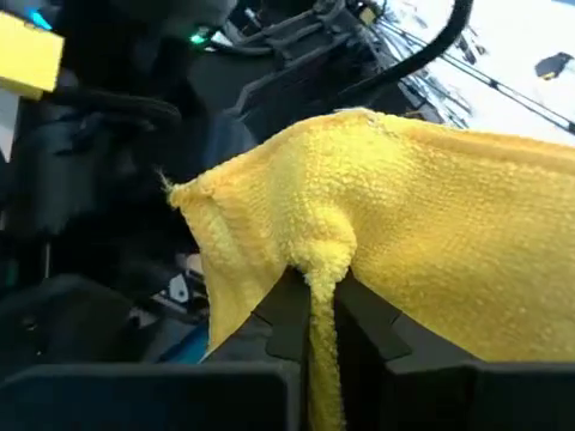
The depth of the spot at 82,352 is 5 inches.
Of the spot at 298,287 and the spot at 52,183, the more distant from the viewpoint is the spot at 52,183.
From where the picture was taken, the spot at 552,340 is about 4 inches away.
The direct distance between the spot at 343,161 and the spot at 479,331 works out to 2 inches.
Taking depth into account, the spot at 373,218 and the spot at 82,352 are 4 inches apart.
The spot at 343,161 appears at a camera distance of 4 inches.
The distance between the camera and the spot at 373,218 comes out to 4 inches.
